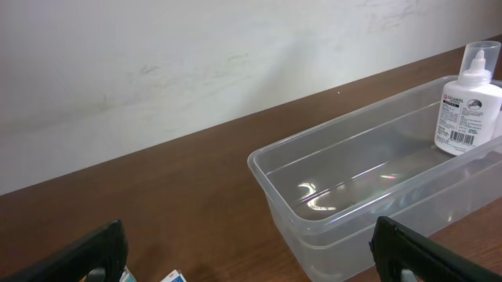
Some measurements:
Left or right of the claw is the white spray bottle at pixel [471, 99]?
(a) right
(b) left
a

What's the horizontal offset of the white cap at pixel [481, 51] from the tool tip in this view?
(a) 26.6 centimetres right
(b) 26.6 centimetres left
a

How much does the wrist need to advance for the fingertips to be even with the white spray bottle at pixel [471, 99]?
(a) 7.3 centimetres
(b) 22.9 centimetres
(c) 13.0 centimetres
b

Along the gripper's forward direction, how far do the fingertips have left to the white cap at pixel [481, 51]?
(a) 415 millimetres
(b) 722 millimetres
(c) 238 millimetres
c

